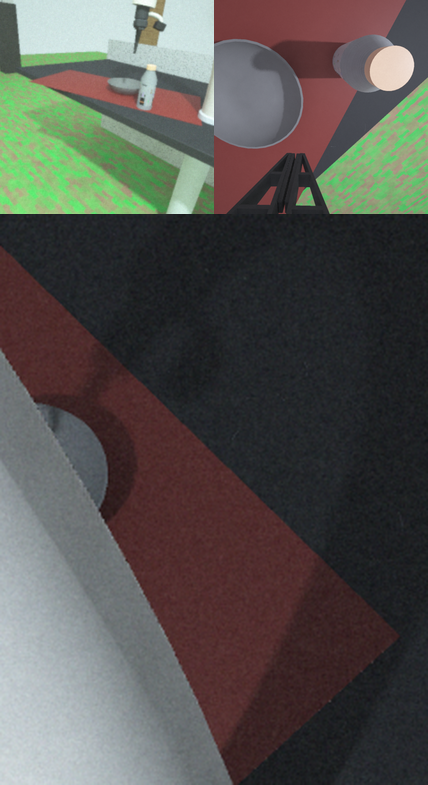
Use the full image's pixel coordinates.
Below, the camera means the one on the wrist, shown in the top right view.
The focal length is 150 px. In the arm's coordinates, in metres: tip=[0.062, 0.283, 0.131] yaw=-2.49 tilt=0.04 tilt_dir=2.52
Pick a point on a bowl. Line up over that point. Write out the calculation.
Bowl: pixel (254, 95)
Going straight down, the gripper lands at: (309, 92)
Error right in the image ~ -0.092 m
Error up in the image ~ -0.005 m
Image right, in the arm's axes = (cos(yaw), sin(yaw)) = (cos(-2.49), sin(-2.49)) = (-0.795, -0.606)
Image up, in the arm's axes = (-sin(yaw), cos(yaw)) = (0.606, -0.795)
Move = error right * image right + error up * image up = -0.092 * (-0.795, -0.606) + (-0.005) * (0.606, -0.795) = (0.070, 0.060) m
Goal = tip + move = (0.062, 0.283) + (0.070, 0.060) = (0.132, 0.343) m
Length of the move = sqrt(0.070**2 + 0.060**2) = 0.092 m
Lined up to begin with (within 0.02 m)? 0.092 >= 0.02, so no
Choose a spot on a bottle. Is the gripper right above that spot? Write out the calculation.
Bottle: pixel (378, 66)
Going straight down, the gripper lands at: (309, 92)
Error right in the image ~ 0.053 m
Error up in the image ~ 0.055 m
Image right, in the arm's axes = (cos(yaw), sin(yaw)) = (cos(-2.49), sin(-2.49)) = (-0.795, -0.606)
Image up, in the arm's axes = (-sin(yaw), cos(yaw)) = (0.606, -0.795)
Move = error right * image right + error up * image up = 0.053 * (-0.795, -0.606) + 0.055 * (0.606, -0.795) = (-0.009, -0.076) m
Goal = tip + move = (0.062, 0.283) + (-0.009, -0.076) = (0.053, 0.207) m
Length of the move = sqrt((-0.009)**2 + (-0.076)**2) = 0.077 m
Lined up (within 0.02 m)? 0.077 >= 0.02, so no
